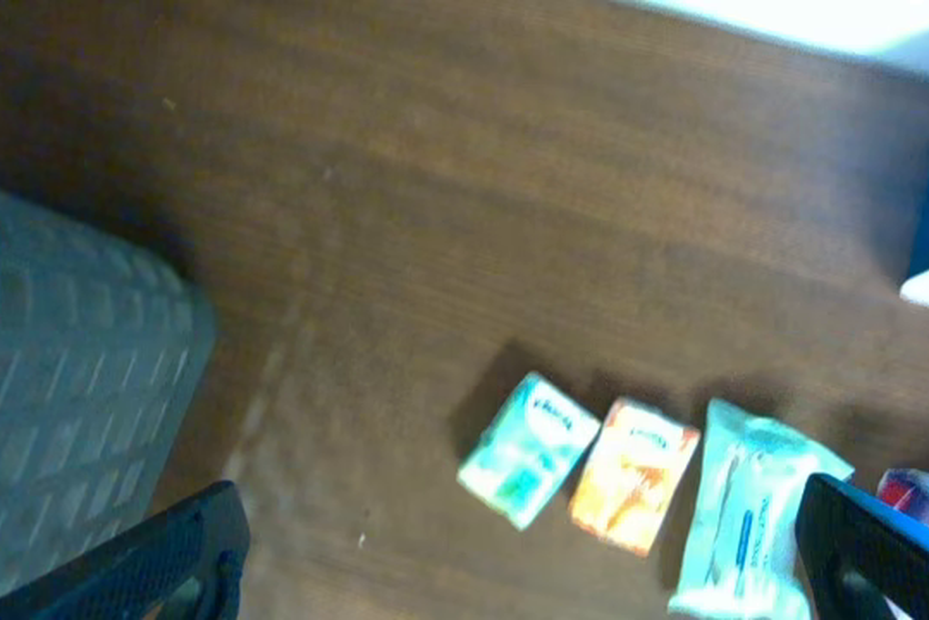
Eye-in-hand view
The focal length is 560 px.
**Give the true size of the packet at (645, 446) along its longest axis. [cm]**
Around 8.2 cm

